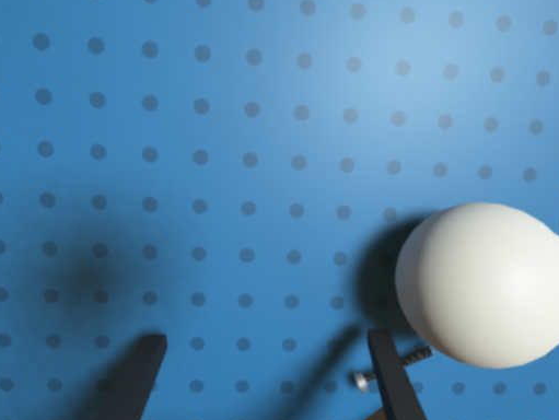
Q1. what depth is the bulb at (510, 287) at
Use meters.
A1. 0.088m

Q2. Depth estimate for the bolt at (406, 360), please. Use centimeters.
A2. 13.6cm

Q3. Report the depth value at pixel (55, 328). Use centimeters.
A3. 13.4cm

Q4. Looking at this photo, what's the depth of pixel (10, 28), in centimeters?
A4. 12.1cm

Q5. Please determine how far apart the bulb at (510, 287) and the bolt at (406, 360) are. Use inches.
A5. 2.4in

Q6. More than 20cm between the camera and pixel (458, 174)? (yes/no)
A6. No

